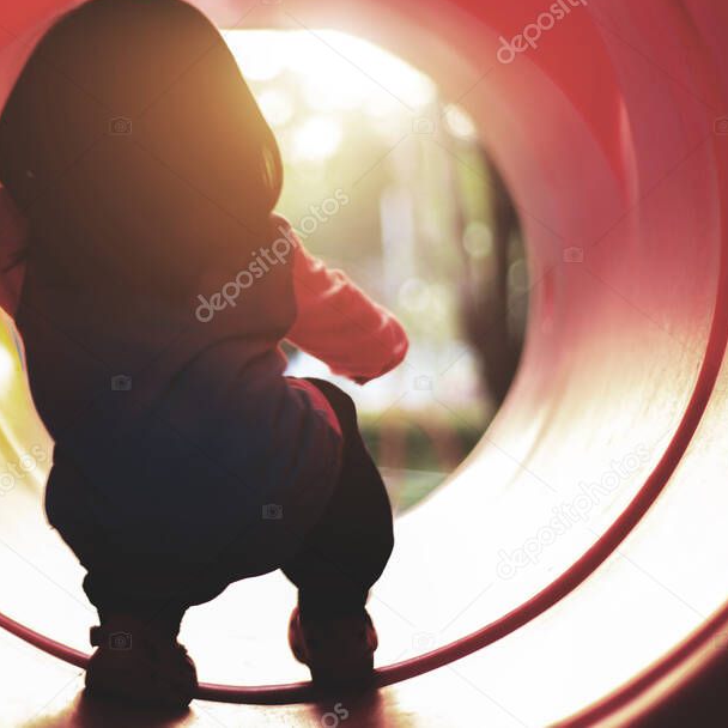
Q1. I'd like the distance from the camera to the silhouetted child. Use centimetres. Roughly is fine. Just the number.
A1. 118

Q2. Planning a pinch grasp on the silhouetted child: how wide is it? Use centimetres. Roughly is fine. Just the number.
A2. 24

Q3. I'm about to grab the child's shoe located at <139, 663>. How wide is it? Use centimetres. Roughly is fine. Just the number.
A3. 6

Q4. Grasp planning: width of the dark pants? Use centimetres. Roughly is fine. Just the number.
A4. 25

